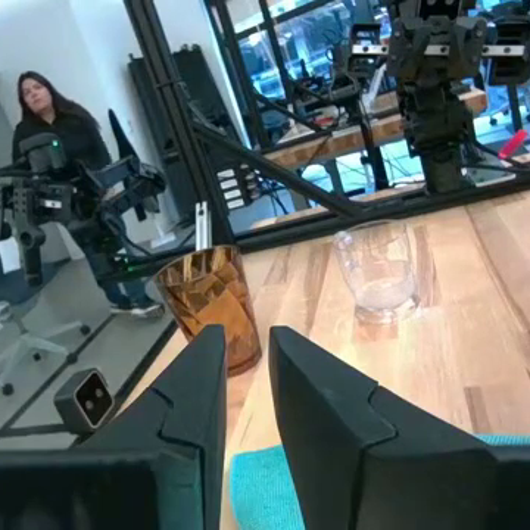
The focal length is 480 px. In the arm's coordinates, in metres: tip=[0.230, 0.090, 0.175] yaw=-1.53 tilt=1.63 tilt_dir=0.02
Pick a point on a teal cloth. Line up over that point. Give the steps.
Teal cloth: pixel (262, 493)
Where the gripper would land: below the picture
Error right in the picture ≈ -0.039 m
Error up in the picture ≈ 0.155 m
Picture right, in the arm's axes = (cos(yaw), sin(yaw)) = (cos(-1.53), sin(-1.53)) = (0.041, -0.999)
Picture up, in the arm's axes = (-sin(yaw), cos(yaw)) = (0.999, 0.041)
Move = error right × picture right + error up × picture up = -0.039 × (0.041, -0.999) + 0.155 × (0.999, 0.041) = (0.153, 0.045) m
New position = tip + move = (0.230, 0.090) + (0.153, 0.045) = (0.383, 0.135) m
Distance to move = √(0.153² + 0.045²) = 0.159 m
Lined up to begin with (within 0.02 m)? 0.159 ≥ 0.02, so no
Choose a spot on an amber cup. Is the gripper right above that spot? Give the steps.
Amber cup: pixel (200, 281)
Where the gripper would land: below the picture
Error right in the picture ≈ -0.052 m
Error up in the picture ≈ 0.333 m
Picture right, in the arm's axes = (cos(yaw), sin(yaw)) = (cos(-1.53), sin(-1.53)) = (0.041, -0.999)
Picture up, in the arm's axes = (-sin(yaw), cos(yaw)) = (0.999, 0.041)
Move = error right × picture right + error up × picture up = -0.052 × (0.041, -0.999) + 0.333 × (0.999, 0.041) = (0.331, 0.066) m
New position = tip + move = (0.230, 0.090) + (0.331, 0.066) = (0.561, 0.156) m
Distance to move = √(0.331² + 0.066²) = 0.338 m
Lined up (within 0.02 m)? 0.338 ≥ 0.02, so no
